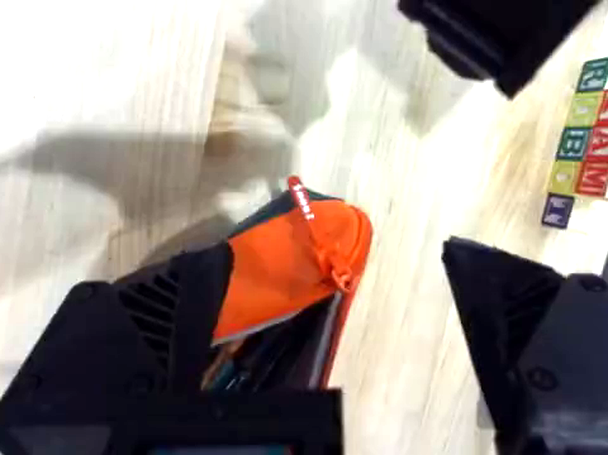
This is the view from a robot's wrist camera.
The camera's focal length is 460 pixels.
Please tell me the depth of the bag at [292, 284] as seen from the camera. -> 248 mm
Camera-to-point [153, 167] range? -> 297 mm
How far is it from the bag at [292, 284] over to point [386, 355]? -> 171 mm
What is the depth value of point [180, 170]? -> 302 mm
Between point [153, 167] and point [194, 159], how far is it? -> 25 mm
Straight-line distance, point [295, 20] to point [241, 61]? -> 47 mm
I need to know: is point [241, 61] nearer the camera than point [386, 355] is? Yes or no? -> yes
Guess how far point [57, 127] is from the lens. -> 276 mm
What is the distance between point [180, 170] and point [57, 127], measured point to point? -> 71 mm
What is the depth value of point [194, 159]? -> 304 mm
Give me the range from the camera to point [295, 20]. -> 307 mm
